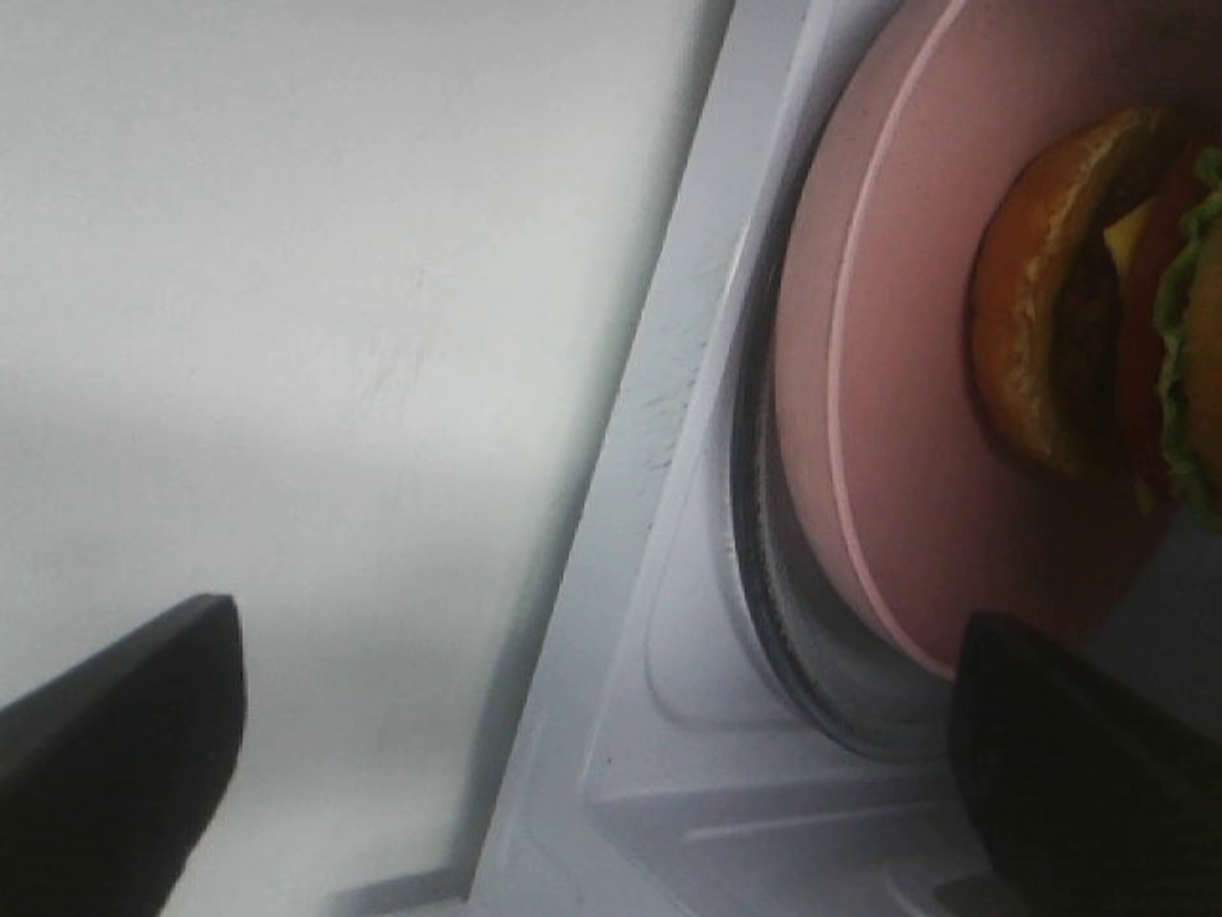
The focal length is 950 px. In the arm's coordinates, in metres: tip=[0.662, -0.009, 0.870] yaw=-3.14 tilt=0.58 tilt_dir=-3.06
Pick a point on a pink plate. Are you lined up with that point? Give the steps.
Pink plate: at (917, 383)
Going straight down, the gripper lands at: (299, 413)
Offset right in the image ≈ 0.152 m
Offset up in the image ≈ -0.002 m
Image right, in the arm's axes = (cos(yaw), sin(yaw)) = (cos(-3.14), sin(-3.14)) = (-1.000, -0.002)
Image up, in the arm's axes = (-sin(yaw), cos(yaw)) = (0.002, -1.000)
Move = offset right × image right + offset up × image up = 0.152 × (-1.000, -0.002) + (-0.002) × (0.002, -1.000) = (-0.152, 0.002) m
Goal = tip + move = (0.662, -0.009) + (-0.152, 0.002) = (0.510, -0.007) m
Length of the move = √((-0.152)² + 0.002²) = 0.152 m
Lined up (within 0.02 m)? 0.152 ≥ 0.02, so no
